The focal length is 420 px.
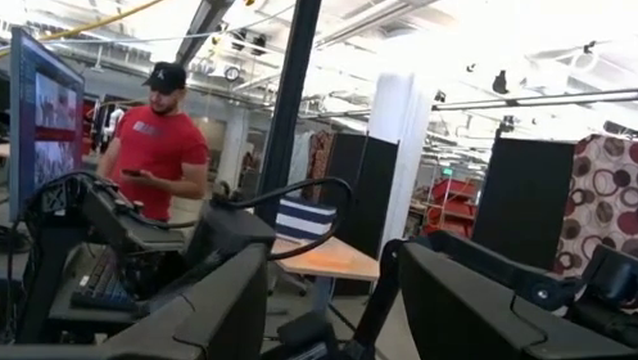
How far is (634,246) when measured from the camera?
75.11 inches

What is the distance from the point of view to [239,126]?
5548 millimetres

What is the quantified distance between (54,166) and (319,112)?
457.7cm

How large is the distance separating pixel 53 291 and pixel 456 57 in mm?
5515

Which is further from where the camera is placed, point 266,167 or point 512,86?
point 512,86

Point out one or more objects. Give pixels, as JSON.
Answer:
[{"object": "person", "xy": [157, 145]}]

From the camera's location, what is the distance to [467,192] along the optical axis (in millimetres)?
5498

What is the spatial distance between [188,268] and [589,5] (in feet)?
15.546

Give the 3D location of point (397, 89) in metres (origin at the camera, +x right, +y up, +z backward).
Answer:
(0.921, 1.075, -5.025)

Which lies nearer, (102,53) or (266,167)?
(266,167)

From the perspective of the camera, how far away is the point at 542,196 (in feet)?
7.864

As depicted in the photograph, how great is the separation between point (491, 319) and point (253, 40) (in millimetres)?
5823

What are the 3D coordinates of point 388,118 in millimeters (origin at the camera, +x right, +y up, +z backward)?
(821, 730, -5065)

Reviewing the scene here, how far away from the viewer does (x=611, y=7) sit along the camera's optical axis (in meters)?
3.915

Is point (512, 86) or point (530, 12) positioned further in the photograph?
point (512, 86)

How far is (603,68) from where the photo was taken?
4501 millimetres

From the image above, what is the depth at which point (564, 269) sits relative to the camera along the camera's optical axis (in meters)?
2.188

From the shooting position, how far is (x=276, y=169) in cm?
73.0
